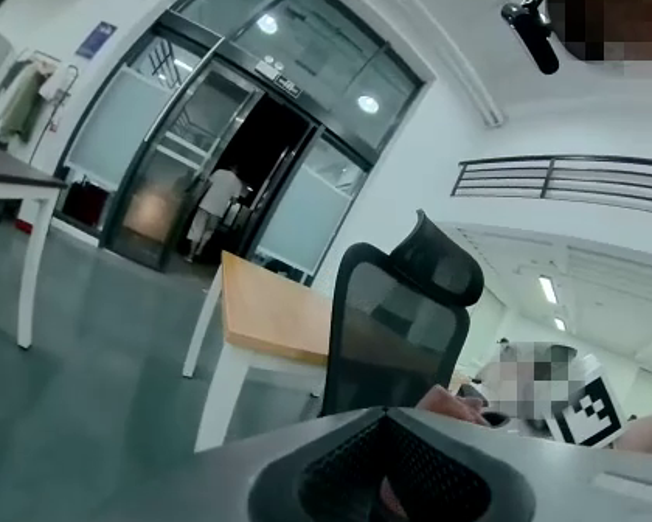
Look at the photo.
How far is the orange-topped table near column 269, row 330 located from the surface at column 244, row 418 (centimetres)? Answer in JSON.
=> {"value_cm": 96}
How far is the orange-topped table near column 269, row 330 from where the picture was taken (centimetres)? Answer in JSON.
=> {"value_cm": 47}
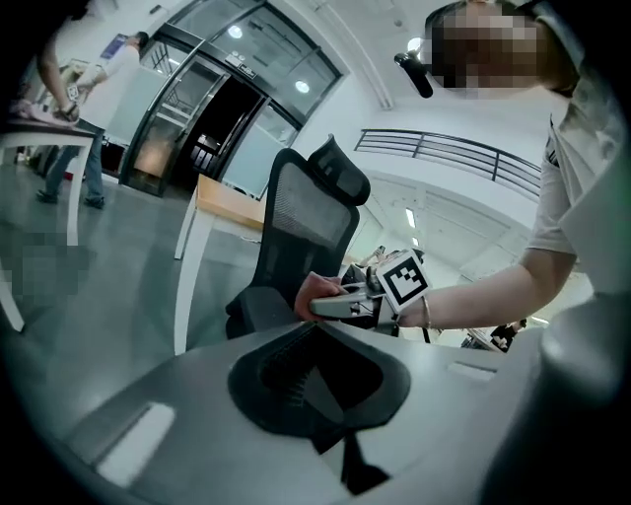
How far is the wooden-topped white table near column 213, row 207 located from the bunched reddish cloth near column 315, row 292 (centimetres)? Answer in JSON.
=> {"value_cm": 34}
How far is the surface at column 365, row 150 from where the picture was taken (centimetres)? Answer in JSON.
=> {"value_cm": 313}
